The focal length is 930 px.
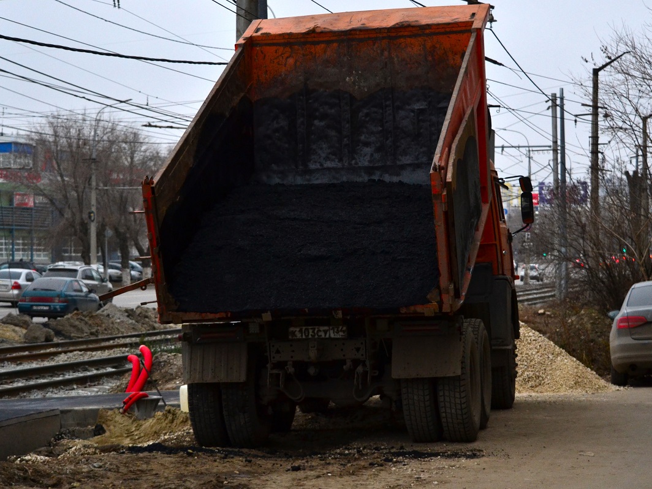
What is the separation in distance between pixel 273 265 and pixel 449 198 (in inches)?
60.9

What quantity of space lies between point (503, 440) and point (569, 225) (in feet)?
52.8

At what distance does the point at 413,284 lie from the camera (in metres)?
6.82

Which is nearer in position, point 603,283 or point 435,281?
point 435,281

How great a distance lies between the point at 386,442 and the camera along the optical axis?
303 inches

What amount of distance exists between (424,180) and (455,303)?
2135 millimetres

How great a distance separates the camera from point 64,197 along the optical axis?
2181 inches

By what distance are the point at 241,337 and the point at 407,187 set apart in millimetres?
2088

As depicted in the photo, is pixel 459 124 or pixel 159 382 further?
pixel 159 382

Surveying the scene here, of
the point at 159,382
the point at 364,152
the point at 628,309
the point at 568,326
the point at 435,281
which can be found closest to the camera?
the point at 435,281

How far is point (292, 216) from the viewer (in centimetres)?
791

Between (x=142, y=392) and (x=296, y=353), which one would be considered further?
(x=142, y=392)

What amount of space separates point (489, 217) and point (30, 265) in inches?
1938

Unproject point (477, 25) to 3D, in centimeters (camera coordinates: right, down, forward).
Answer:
(135, -195, 827)

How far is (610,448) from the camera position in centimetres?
727

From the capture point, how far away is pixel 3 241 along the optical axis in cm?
7089

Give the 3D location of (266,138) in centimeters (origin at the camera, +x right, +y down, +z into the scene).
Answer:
(-57, -102, 895)

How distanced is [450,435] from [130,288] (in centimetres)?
295

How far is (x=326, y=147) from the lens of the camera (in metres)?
8.96

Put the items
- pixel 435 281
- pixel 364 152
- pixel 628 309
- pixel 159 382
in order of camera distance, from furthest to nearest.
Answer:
pixel 159 382, pixel 628 309, pixel 364 152, pixel 435 281

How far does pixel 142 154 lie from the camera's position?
6104 cm

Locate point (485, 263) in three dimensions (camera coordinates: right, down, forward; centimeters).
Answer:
(161, 19, 935)

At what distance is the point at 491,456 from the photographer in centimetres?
697
